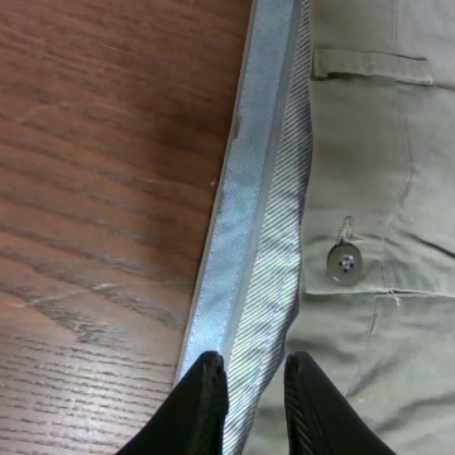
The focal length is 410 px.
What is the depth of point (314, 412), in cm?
7.0
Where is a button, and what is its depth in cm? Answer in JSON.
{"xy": [345, 260], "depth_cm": 17.7}
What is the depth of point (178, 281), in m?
0.168
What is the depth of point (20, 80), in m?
0.153
